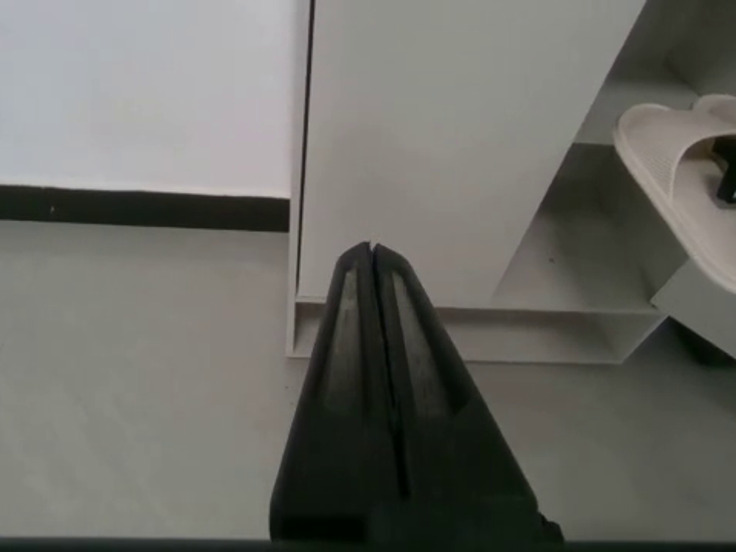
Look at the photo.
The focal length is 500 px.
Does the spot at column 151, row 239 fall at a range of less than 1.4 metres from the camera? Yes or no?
yes
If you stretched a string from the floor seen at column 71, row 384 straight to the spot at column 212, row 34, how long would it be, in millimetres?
464
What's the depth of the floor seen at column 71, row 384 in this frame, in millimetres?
595
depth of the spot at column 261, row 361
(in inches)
25.8
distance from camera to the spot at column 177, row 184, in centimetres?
71.4
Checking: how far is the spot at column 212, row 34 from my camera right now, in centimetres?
57.6
